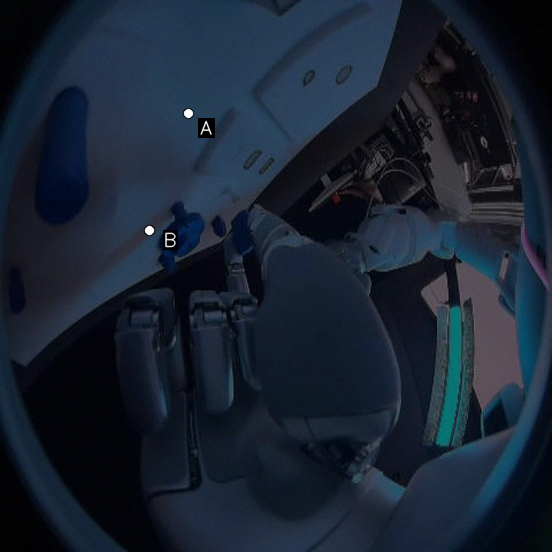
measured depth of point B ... 12.4cm
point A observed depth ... 6.4cm
